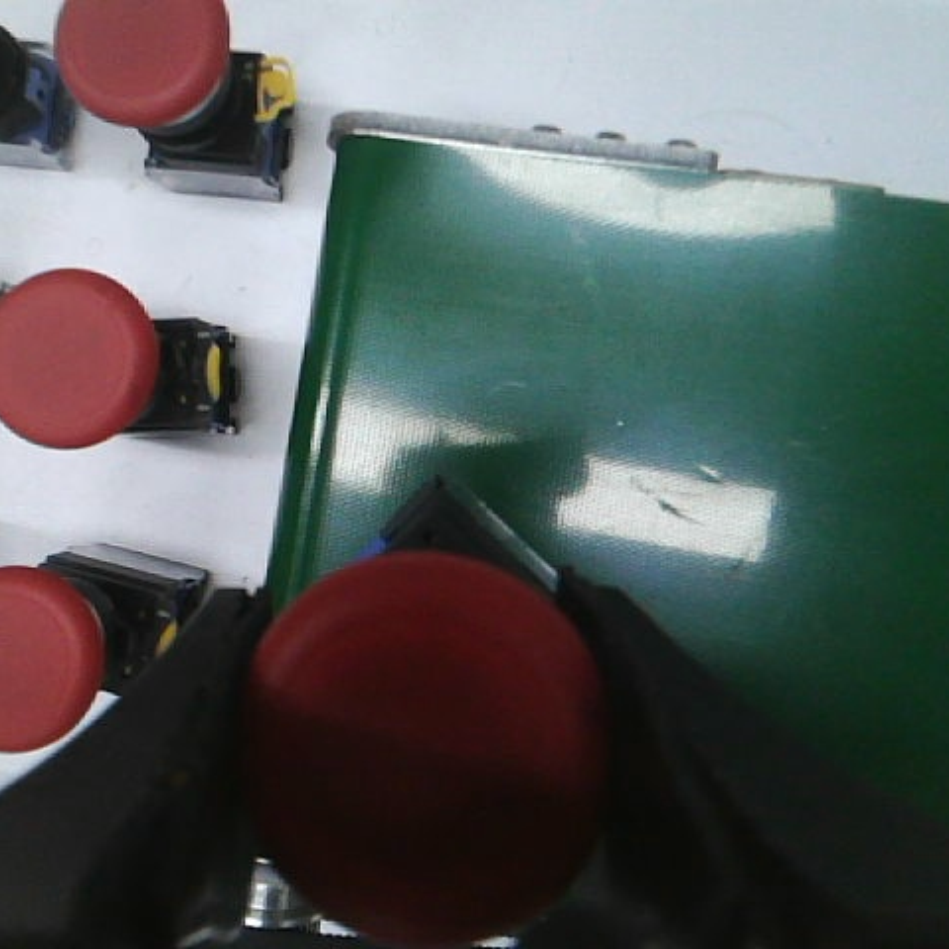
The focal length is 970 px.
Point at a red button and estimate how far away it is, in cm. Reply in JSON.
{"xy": [428, 702], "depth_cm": 9.4}
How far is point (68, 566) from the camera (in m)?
0.241
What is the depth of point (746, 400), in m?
0.193
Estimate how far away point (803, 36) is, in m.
0.263
